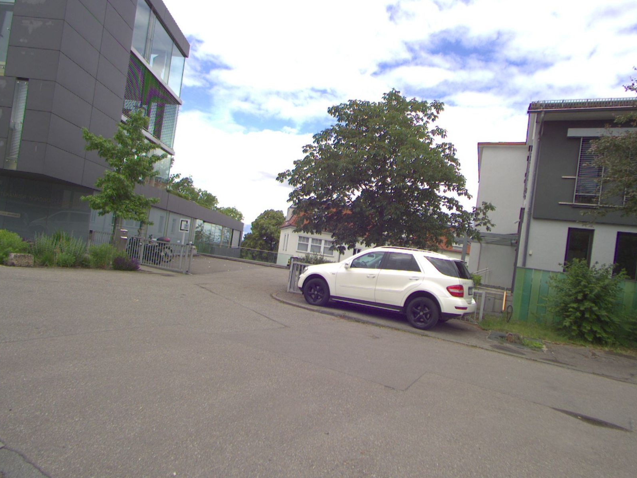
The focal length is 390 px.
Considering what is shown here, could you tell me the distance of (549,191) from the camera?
14904mm

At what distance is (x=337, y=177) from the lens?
13.8m

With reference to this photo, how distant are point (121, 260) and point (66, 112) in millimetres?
6136

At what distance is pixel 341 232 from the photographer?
512 inches

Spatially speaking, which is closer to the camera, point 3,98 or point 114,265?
point 114,265

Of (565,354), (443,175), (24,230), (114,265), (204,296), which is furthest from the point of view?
(24,230)

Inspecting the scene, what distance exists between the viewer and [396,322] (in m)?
9.52

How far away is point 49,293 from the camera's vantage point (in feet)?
23.8

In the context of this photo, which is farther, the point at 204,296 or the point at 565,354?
the point at 204,296

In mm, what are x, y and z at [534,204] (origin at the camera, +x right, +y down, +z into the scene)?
(8349, -1282, 15160)

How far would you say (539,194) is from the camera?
592 inches

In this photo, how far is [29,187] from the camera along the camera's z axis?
17.5 m

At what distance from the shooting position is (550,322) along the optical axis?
39.9 feet

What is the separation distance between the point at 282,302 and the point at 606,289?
8.40m

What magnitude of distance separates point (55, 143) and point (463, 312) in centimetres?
1489

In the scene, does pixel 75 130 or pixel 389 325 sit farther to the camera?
pixel 75 130

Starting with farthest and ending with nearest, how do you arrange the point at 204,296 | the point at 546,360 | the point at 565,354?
the point at 204,296
the point at 565,354
the point at 546,360

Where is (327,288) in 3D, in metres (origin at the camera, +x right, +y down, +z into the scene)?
(0.24, 1.25, 10.39)

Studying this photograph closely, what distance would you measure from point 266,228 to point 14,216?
53.6 meters

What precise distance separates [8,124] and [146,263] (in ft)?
21.8

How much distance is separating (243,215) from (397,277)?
6794 cm

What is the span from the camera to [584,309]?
9.88 meters

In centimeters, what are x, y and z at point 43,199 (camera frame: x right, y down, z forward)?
(-1214, -165, 1746)
